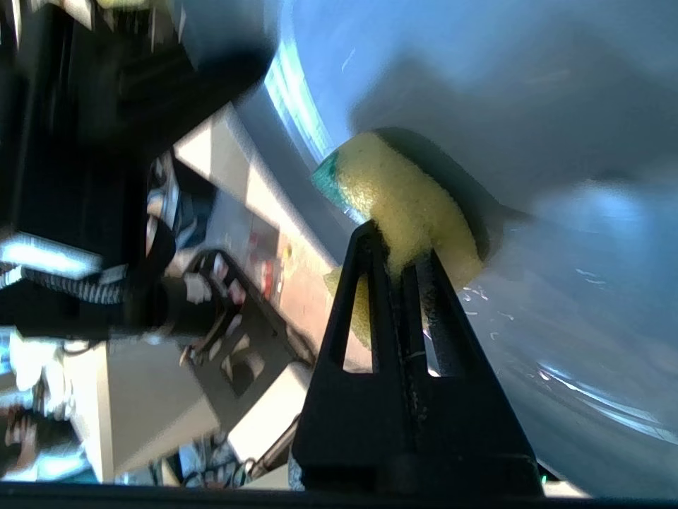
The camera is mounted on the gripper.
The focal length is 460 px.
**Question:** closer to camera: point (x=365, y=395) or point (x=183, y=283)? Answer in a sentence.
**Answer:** Pretty sure it's point (x=365, y=395).

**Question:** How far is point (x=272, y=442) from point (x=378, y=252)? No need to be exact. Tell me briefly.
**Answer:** Estimated: 48 centimeters.

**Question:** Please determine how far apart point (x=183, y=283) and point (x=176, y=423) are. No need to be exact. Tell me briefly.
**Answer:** Close to 152 centimeters.

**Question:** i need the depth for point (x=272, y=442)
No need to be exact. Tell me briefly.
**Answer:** 53 centimeters from the camera.

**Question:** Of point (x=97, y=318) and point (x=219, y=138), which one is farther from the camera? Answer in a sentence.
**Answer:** It's point (x=219, y=138).

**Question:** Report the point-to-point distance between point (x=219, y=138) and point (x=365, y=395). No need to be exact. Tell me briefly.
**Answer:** 53 centimeters

